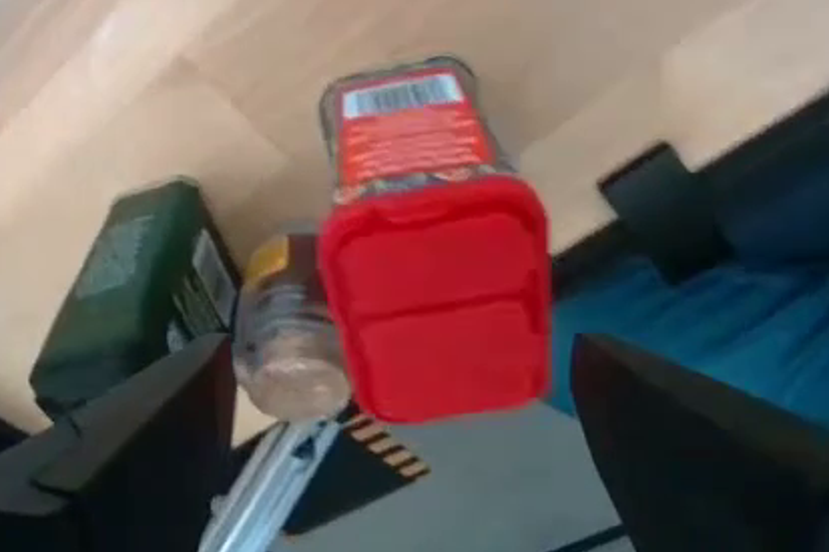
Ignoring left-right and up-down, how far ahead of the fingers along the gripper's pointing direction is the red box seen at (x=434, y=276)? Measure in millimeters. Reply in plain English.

Along the tool axis, the red box seen at (x=434, y=276) sits beyond the tool tip by 31 millimeters.

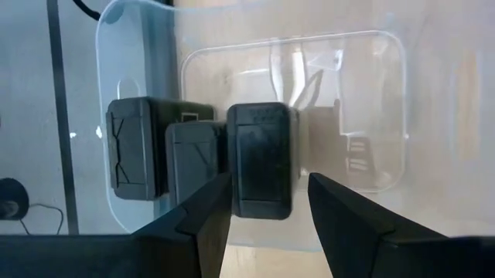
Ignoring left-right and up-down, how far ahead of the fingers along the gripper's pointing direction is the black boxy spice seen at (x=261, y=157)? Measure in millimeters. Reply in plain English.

Along the tool axis, the black boxy spice seen at (x=261, y=157) sits beyond the tool tip by 10 millimeters.

